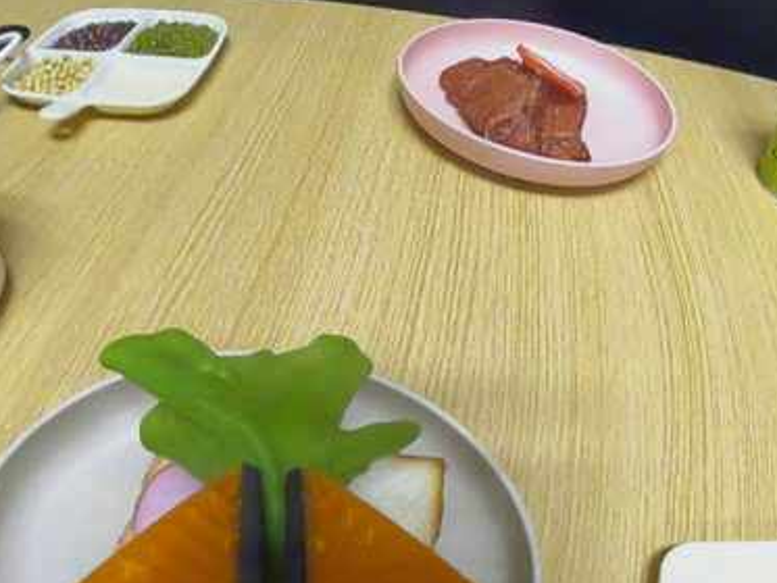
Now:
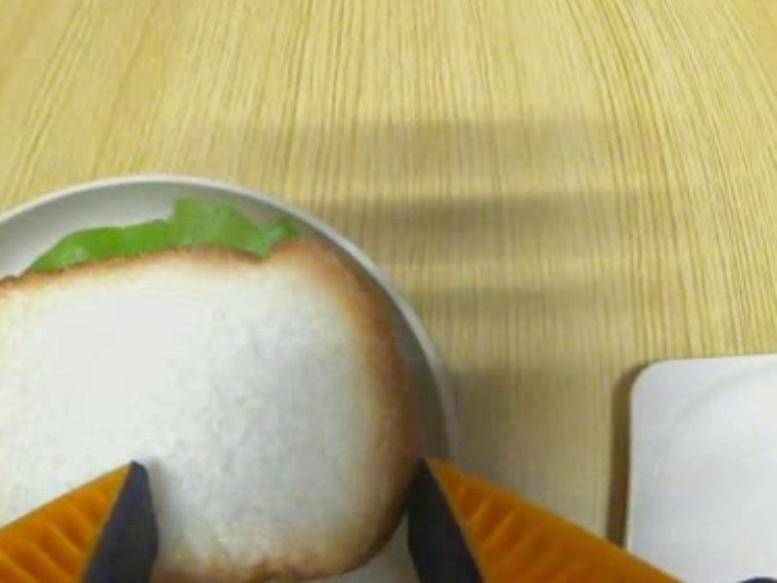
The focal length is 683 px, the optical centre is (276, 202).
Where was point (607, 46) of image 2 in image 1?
[671, 299]
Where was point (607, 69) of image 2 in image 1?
[668, 319]
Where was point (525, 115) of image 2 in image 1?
[601, 351]
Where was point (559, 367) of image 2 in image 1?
[605, 543]
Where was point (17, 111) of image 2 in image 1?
[158, 262]
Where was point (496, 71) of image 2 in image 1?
[582, 311]
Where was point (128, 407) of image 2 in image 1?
hidden
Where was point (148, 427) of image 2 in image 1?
hidden
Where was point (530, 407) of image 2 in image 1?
out of view
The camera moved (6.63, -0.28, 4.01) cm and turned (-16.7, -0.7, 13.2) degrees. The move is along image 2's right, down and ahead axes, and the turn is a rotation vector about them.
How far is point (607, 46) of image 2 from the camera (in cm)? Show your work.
In image 1: (671, 299)
Lens distortion: too large to triangulate
Depth by eye ~ 28.4 cm
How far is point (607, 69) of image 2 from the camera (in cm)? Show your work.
In image 1: (668, 319)
Lens distortion: too large to triangulate
Depth by eye ~ 27.6 cm
